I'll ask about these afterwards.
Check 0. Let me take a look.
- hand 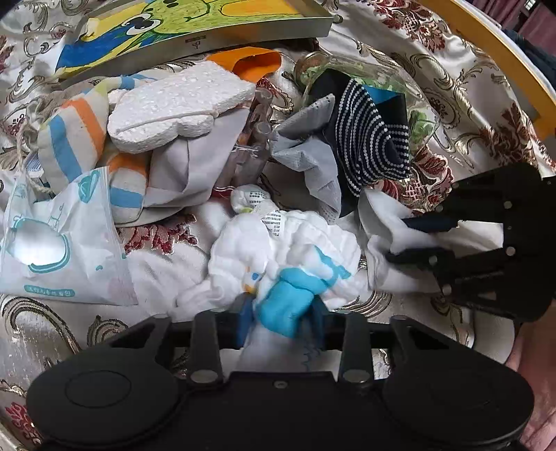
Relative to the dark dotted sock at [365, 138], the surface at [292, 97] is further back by eight centimetres.
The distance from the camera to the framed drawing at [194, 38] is twenty-one centimetres.
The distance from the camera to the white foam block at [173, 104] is thirteen centimetres.
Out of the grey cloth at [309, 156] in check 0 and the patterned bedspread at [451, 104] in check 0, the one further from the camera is the patterned bedspread.
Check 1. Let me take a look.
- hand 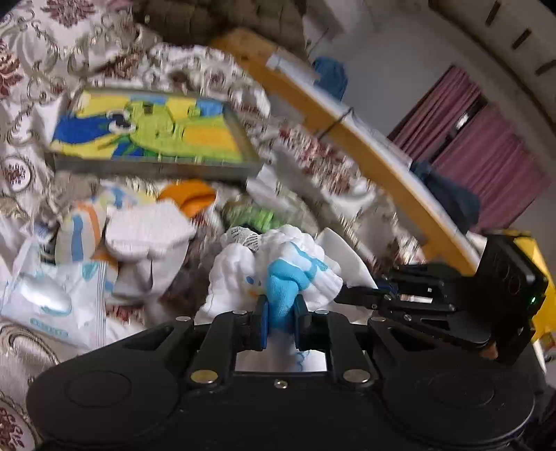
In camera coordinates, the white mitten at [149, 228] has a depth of twenty-three centimetres.
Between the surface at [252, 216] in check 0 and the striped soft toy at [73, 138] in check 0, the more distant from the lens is the surface at [252, 216] in check 0.
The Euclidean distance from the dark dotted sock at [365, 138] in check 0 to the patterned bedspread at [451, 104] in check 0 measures twenty-five centimetres.
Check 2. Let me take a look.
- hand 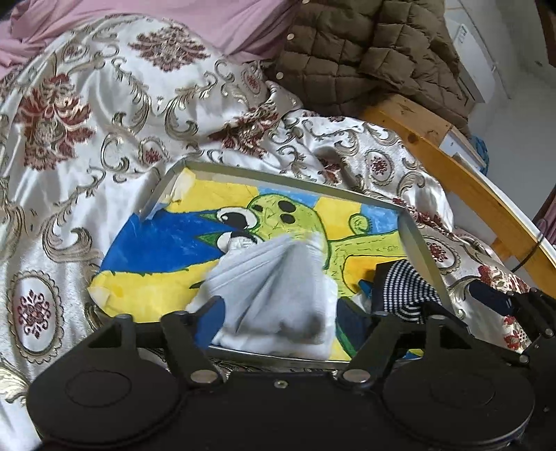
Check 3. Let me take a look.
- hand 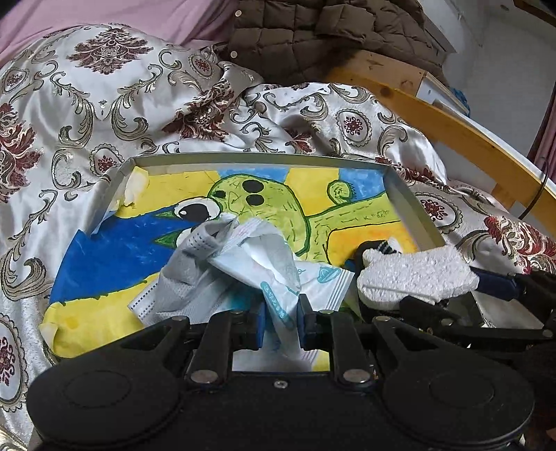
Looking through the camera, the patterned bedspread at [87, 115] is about twenty-eight centimetres away.
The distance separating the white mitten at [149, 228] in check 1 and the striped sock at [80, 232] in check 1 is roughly seven centimetres.
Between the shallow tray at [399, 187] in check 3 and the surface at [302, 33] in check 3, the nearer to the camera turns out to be the shallow tray at [399, 187] in check 3.
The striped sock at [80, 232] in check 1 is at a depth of seventeen centimetres.
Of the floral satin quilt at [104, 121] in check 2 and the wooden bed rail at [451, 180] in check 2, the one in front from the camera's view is the floral satin quilt.
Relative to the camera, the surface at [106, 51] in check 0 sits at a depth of twenty-two centimetres.
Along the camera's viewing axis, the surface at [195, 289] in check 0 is fourteen centimetres out.
